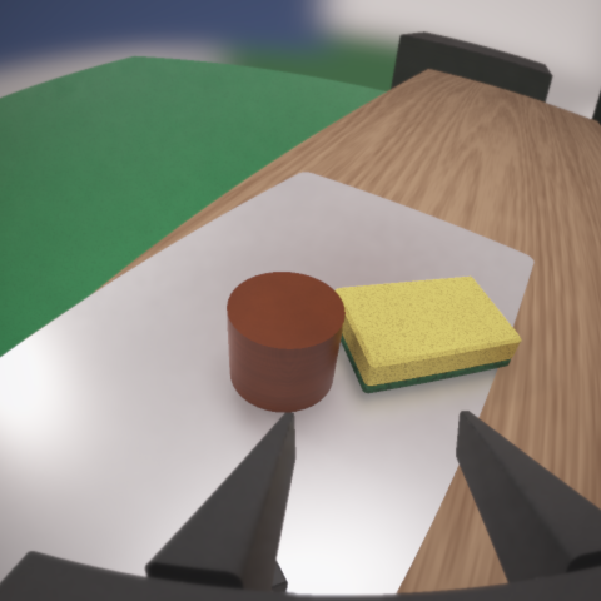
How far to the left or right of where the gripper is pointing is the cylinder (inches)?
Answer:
1.5 inches left.
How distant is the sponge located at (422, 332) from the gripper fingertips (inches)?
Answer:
5.6 inches.
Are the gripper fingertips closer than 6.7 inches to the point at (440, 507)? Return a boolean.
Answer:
True
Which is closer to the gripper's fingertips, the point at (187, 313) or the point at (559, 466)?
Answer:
The point at (559, 466).
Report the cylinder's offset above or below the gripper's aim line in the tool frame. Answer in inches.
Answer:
0.4 inches up.
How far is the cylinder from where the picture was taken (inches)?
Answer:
8.4 inches.
